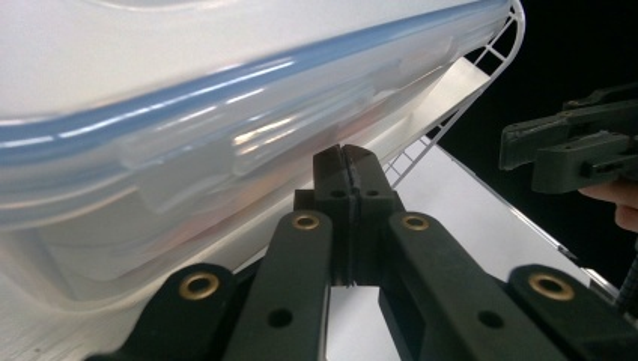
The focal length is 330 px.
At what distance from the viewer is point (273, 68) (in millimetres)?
67

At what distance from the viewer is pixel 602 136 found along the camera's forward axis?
156 millimetres

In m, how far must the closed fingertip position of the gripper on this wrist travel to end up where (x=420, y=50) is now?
0.053

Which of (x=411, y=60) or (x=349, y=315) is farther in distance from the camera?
(x=349, y=315)

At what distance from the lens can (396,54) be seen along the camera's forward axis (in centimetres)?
10.1

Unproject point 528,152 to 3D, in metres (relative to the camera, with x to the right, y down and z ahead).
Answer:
(0.121, -0.016, 0.187)

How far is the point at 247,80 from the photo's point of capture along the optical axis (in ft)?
0.208

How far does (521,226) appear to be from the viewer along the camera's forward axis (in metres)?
0.487

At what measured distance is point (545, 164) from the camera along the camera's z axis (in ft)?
0.509

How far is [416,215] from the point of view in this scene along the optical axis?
8.0 cm

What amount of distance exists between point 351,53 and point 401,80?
1.93 inches

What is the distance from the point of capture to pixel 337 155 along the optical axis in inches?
4.56

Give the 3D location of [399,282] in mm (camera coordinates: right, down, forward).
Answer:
(18, 23, 73)

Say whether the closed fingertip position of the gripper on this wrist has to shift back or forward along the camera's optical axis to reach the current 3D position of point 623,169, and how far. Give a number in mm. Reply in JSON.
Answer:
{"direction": "forward", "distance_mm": 48}

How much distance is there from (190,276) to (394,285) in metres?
0.045

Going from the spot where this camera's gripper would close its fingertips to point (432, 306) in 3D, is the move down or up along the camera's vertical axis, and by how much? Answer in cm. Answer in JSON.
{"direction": "down", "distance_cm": 2.6}

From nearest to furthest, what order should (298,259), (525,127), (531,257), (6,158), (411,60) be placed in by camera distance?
(6,158), (298,259), (411,60), (525,127), (531,257)

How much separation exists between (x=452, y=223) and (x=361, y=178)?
1.268 feet

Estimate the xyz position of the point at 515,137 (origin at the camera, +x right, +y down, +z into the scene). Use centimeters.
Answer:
(10.9, -2.4, 18.0)

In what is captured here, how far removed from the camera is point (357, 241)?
3.47 inches

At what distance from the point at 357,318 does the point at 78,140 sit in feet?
1.034

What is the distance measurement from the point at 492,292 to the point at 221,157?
0.189 ft

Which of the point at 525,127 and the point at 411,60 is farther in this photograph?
the point at 525,127

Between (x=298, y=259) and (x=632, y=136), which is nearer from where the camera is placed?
(x=298, y=259)

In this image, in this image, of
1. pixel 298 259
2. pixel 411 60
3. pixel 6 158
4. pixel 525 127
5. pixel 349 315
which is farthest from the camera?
pixel 349 315

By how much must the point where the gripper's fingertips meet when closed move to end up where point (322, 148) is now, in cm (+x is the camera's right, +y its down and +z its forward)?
(-0.3, -0.7, 1.4)

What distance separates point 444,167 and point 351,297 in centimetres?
27.8
